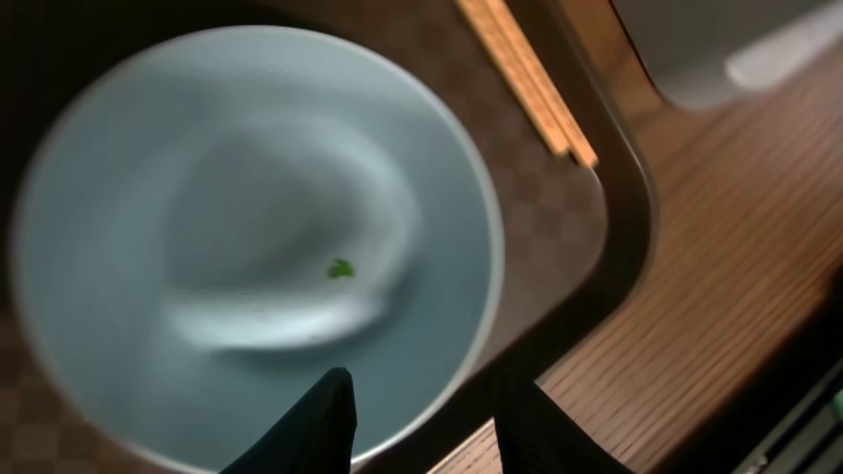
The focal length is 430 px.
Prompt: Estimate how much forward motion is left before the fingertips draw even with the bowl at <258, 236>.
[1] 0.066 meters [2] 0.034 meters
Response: 1

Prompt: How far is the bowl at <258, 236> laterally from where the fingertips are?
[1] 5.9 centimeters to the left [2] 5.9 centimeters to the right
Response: 1

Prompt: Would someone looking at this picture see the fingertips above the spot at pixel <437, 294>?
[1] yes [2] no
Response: 2

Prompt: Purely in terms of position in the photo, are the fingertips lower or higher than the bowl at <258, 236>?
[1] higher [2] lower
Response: 2

